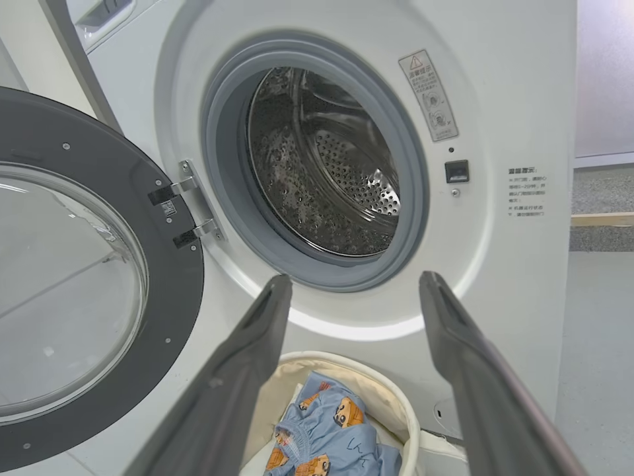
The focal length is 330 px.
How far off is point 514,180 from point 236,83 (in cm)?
33.1

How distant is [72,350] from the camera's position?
0.475 metres

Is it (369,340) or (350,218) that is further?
(350,218)

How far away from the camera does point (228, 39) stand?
1.229 feet

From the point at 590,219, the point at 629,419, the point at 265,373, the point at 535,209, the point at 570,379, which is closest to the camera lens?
the point at 265,373

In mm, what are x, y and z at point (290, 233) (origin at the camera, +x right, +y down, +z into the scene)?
(-46, -7, 584)

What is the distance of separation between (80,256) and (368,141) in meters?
0.530

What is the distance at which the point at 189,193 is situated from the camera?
0.534m

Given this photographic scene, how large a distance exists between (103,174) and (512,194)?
47.6cm

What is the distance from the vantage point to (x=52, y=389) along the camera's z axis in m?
0.466

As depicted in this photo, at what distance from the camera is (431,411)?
1.610ft

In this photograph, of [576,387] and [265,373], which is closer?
[265,373]

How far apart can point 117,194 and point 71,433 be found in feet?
1.112

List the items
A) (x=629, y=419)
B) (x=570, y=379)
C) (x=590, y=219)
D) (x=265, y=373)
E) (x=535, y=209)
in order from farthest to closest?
(x=590, y=219), (x=570, y=379), (x=629, y=419), (x=535, y=209), (x=265, y=373)

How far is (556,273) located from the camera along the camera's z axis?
0.283 meters

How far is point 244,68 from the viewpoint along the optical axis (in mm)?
382

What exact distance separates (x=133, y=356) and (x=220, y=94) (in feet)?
1.286

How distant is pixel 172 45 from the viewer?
16.30 inches

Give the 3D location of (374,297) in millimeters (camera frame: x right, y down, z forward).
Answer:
(83, 87, 462)

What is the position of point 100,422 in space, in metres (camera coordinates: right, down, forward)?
(-0.311, 0.266, 0.491)

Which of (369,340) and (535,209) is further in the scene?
(369,340)

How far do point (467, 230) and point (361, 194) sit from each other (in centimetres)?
46.0

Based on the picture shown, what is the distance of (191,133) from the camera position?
0.484 metres
